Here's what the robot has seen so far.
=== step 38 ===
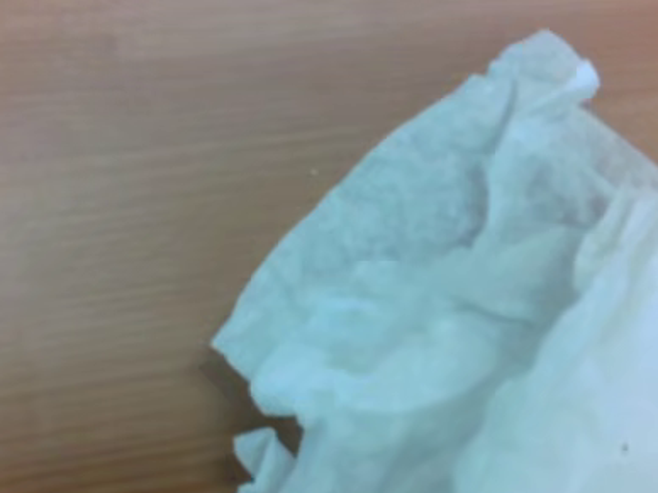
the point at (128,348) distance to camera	17.2 centimeters
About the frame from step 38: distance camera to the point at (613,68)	19.4 centimeters
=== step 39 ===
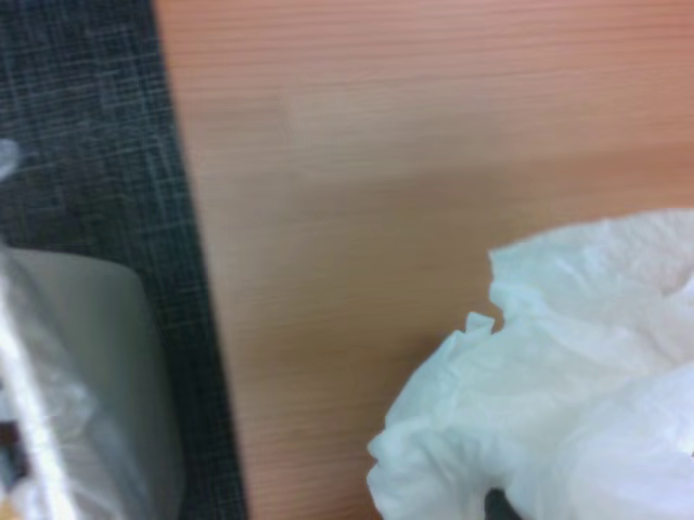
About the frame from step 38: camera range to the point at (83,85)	17.4 centimeters
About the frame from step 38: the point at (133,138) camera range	17.6 centimeters
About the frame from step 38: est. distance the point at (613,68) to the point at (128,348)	10.3 centimeters
